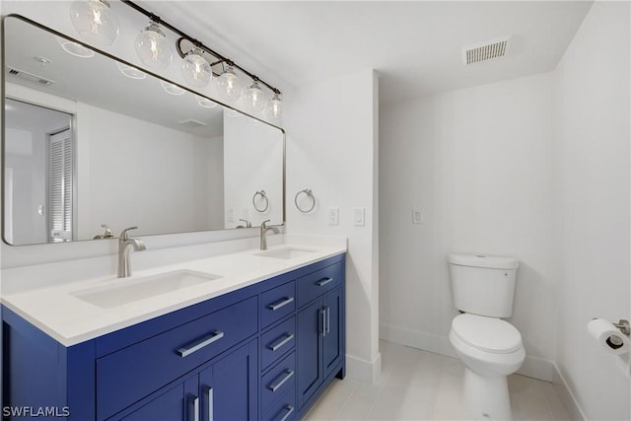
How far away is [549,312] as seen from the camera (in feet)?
6.36

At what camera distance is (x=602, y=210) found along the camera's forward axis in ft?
4.06

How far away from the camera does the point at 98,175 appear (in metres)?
1.25

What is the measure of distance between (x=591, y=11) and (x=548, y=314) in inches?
70.7

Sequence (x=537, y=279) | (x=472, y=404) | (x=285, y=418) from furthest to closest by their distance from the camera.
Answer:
1. (x=537, y=279)
2. (x=472, y=404)
3. (x=285, y=418)

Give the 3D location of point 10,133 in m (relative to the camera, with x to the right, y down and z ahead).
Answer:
(-1.12, -0.28, 1.03)

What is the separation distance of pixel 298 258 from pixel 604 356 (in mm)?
1451

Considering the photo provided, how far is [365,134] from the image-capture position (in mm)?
1892

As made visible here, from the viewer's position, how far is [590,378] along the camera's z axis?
53.4 inches

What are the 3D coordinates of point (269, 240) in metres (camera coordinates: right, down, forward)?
(-0.35, 0.23, 2.14)

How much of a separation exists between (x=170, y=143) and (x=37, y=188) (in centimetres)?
61

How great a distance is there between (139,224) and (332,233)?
3.91 ft

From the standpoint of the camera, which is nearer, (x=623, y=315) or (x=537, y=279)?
(x=623, y=315)

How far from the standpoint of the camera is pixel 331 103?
203 cm

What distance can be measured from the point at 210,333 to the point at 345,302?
3.84ft

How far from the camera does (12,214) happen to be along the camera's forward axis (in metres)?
1.02

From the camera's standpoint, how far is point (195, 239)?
1.67m

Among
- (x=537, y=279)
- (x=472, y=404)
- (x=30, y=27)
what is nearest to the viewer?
(x=30, y=27)

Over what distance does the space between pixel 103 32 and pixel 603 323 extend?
2199 millimetres

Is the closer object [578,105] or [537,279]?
[578,105]

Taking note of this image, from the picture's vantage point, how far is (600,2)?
3.99ft

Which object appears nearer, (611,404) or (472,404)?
(611,404)

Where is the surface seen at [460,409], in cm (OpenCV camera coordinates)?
(84, 116, 163)
